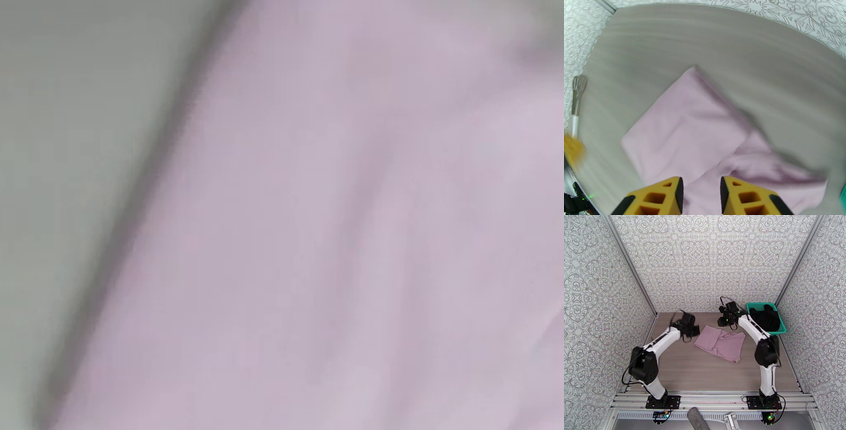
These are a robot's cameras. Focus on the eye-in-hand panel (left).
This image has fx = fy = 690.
Measure the straight-line distance from the surface at [548, 20] to the surface at [320, 135]. Roughly is fine.

It's about 13 cm.

Measure the straight-line distance from the surface at [382, 362] to the surface at [430, 21]. Roughly is fine.

It's about 14 cm.

Measure the straight-line distance from the surface at [345, 259] to the surface at [0, 10]. Roughly is fine.

It's about 15 cm.

Is the surface at [345, 259] nearer than 60 cm to the camera or not? Yes or no?

Yes

How big is the depth gap between the surface at [382, 362] and the surface at [0, 10]? Roughly is fine.

By about 4 cm.

